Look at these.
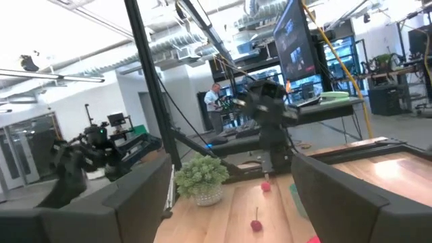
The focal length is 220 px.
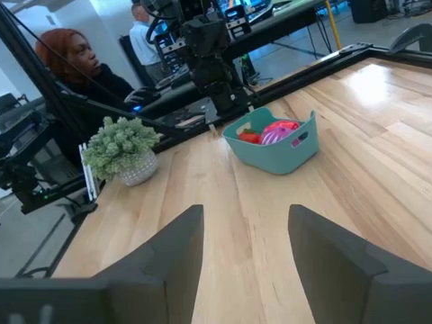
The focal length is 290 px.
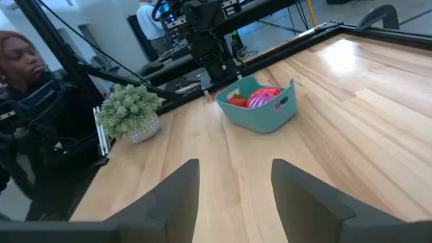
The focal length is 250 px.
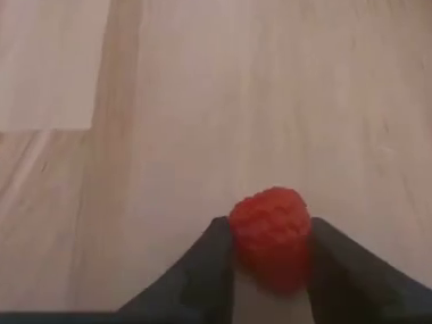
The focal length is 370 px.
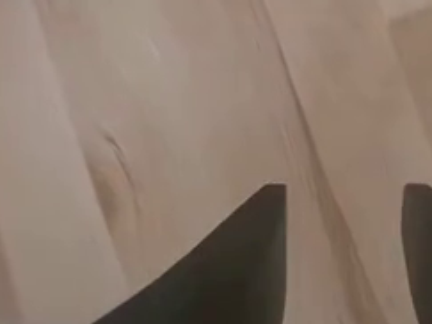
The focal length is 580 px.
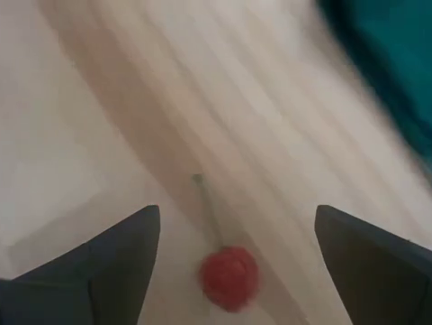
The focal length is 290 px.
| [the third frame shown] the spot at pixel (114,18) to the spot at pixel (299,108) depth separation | 15 feet |
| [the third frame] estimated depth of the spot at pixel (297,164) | 1 foot |
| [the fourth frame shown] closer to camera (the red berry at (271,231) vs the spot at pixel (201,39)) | the red berry at (271,231) |
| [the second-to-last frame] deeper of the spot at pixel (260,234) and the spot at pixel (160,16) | the spot at pixel (160,16) |
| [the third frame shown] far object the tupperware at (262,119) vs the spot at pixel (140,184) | the spot at pixel (140,184) |
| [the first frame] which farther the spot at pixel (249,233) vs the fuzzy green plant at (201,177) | the fuzzy green plant at (201,177) |
